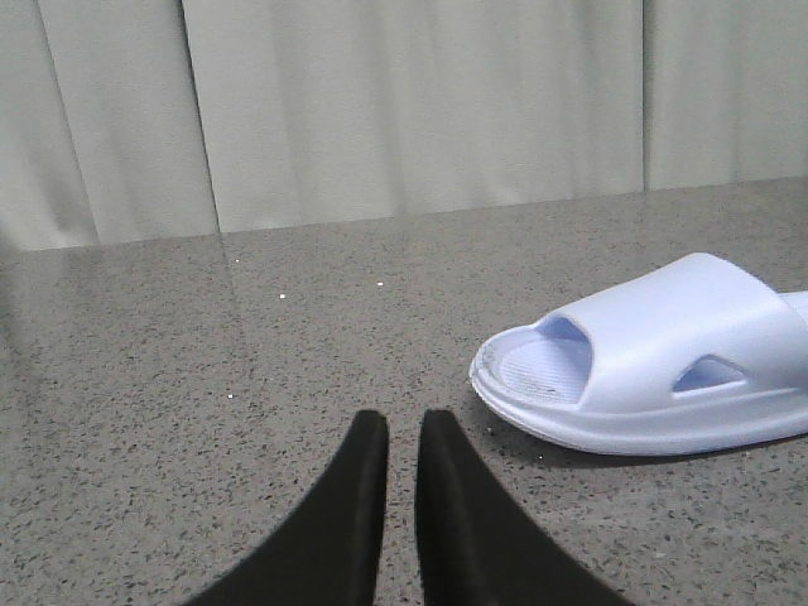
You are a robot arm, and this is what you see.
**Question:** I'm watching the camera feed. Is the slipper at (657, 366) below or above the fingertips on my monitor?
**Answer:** The slipper at (657, 366) appears above the fingertips in the shot.

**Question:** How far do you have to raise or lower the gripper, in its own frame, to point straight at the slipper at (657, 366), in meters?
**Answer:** Go 0.048 m down.

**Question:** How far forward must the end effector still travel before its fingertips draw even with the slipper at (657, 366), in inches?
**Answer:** The slipper at (657, 366): 4.8 in.

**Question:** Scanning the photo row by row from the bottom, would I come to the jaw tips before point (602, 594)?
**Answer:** No.

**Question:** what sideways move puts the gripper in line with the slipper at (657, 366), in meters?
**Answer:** Just about 0.102 m to the right.

